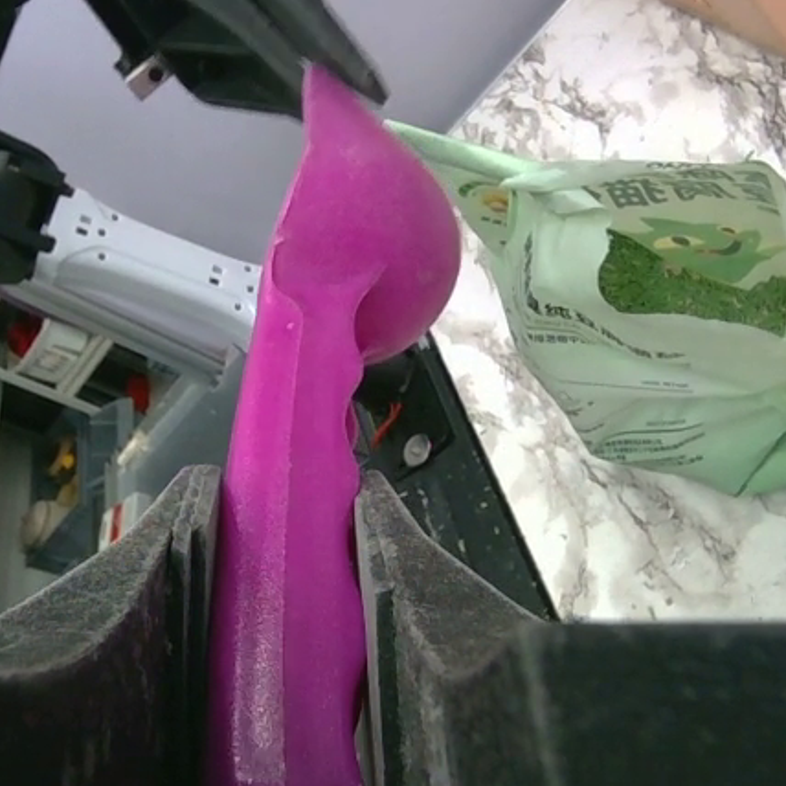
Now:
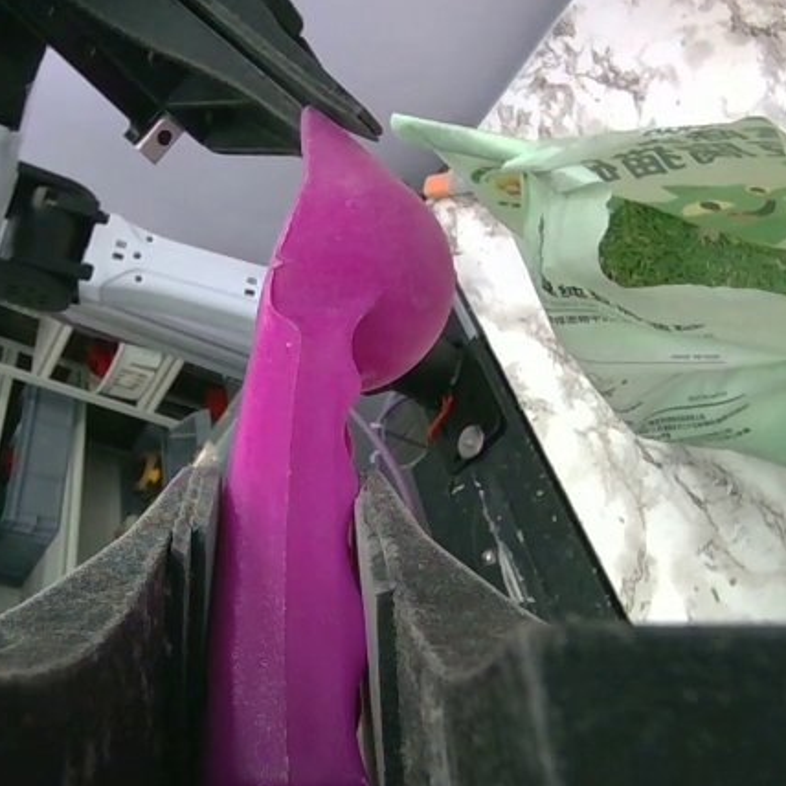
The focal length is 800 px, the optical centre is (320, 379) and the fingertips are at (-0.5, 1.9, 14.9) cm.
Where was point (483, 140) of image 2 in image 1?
[480, 154]
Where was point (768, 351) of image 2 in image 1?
[734, 384]
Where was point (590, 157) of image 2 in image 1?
[588, 182]
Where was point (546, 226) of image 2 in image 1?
[535, 246]
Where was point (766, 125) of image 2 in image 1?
[758, 170]
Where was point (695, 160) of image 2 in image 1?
[676, 196]
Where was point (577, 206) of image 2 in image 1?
[574, 229]
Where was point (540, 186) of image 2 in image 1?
[534, 206]
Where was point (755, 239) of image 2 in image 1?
[715, 276]
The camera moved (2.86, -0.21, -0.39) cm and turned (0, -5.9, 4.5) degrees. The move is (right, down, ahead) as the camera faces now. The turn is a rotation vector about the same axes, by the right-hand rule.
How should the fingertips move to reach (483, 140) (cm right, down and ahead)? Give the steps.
In image 1: (480, 154)
Lens distortion: small
With the camera's turn undone = (480, 154) rotated by (0, 5.9, -4.5) degrees = (549, 133)
Disparity in x = 549 - 483 = 66 px
Pixels from centre = 549 - 320 = 229 px
Depth = (focal length * move right - pixels from centre * move ahead) / disparity = (800 * 2.86 - 229 * (-0.39)) / 66 = (2288 - (-89.31)) / 66 = 2377.31 / 66 = 36.0 cm
Right of the camera = (x - centre x) * depth / focal length = (483 - 320) * 36.0 / 800 = 7.3 cm
Down from the camera = (y - centre y) * depth / focal length = (140 - 379) * 36.0 / 800 = -10.8 cm
From the fingertips = (right, down, depth) - fingertips = (7.3, -10.8, 36.0) - (-0.5, 1.9, 14.9) = (7.8, -12.7, 21.1) cm
Between the fingers? no
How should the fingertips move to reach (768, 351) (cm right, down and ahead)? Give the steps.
In image 1: (734, 384)
Lens distortion: small
With the camera's turn undone = (734, 384) rotated by (0, 5.9, -4.5) degrees = (844, 346)
Disparity in x = 844 - 768 = 76 px
Pixels from centre = 844 - 320 = 524 px
Depth = (focal length * move right - pixels from centre * move ahead) / disparity = (800 * 2.86 - 524 * (-0.39)) / 76 = (2288 - (-204.36)) / 76 = 2492.36 / 76 = 32.8 cm
Right of the camera: about 18.6 cm
Down from the camera: about -1.2 cm
From the fingertips = (right, down, depth) - fingertips = (18.6, -1.2, 32.8) - (-0.5, 1.9, 14.9) = (19.1, -3.1, 17.9) cm
Between the fingers? no
